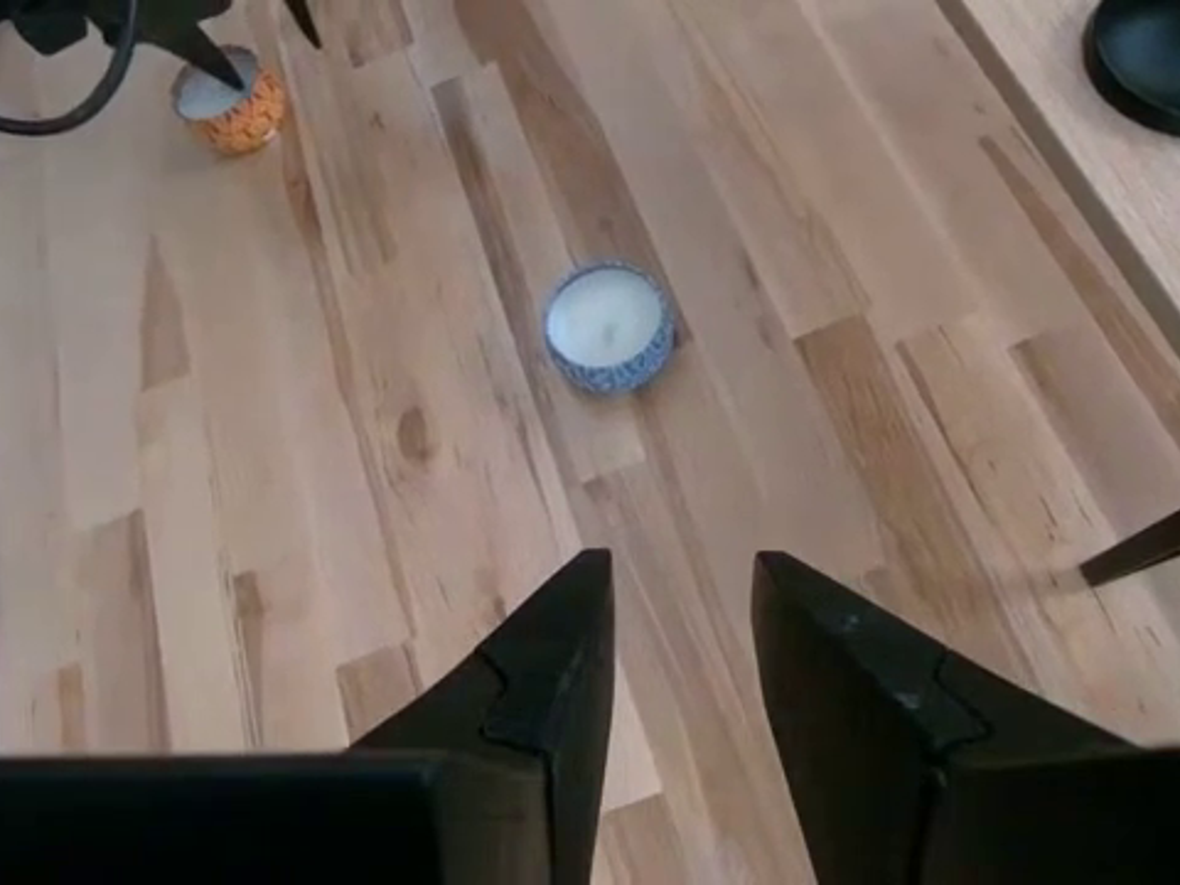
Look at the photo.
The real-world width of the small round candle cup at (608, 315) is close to 6.2 centimeters.
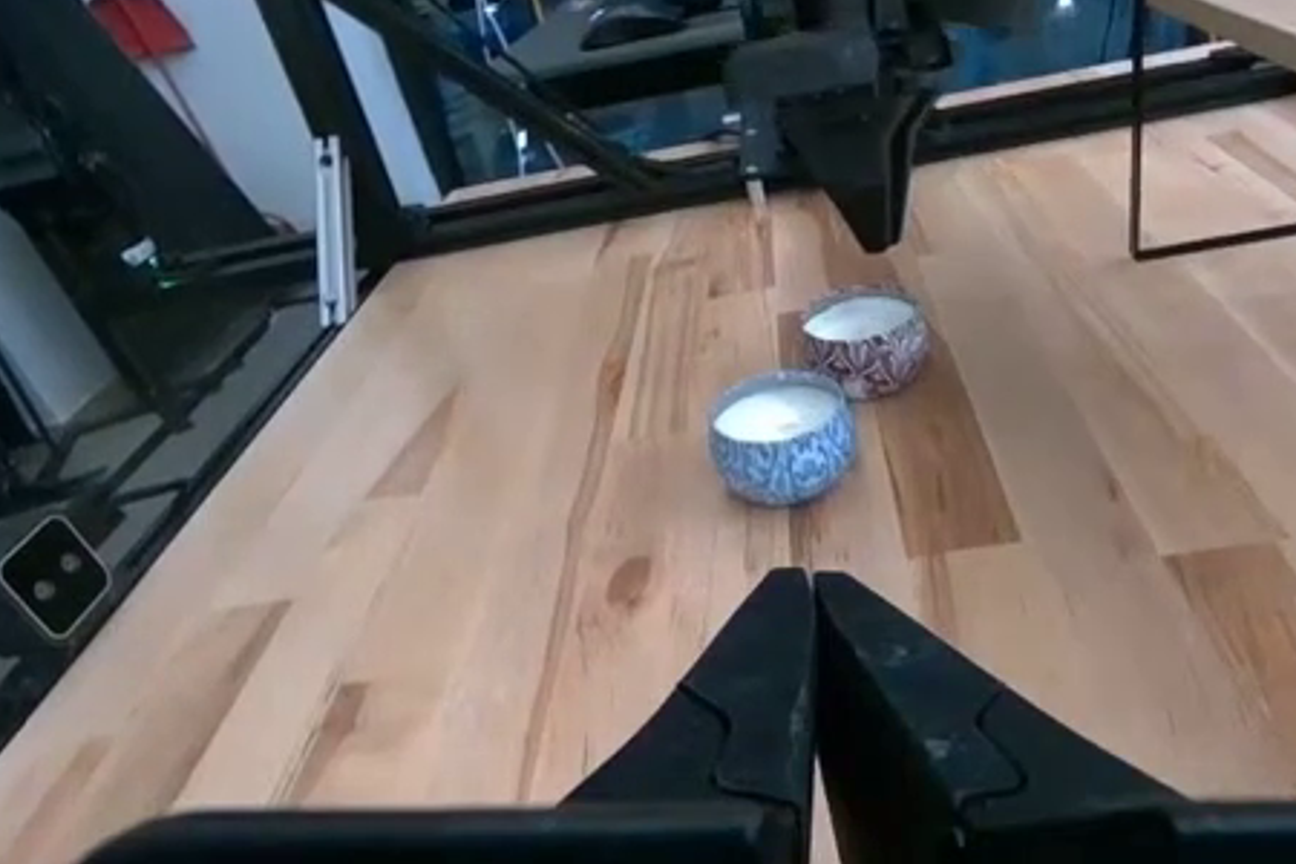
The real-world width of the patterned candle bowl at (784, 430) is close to 6.1 centimeters.
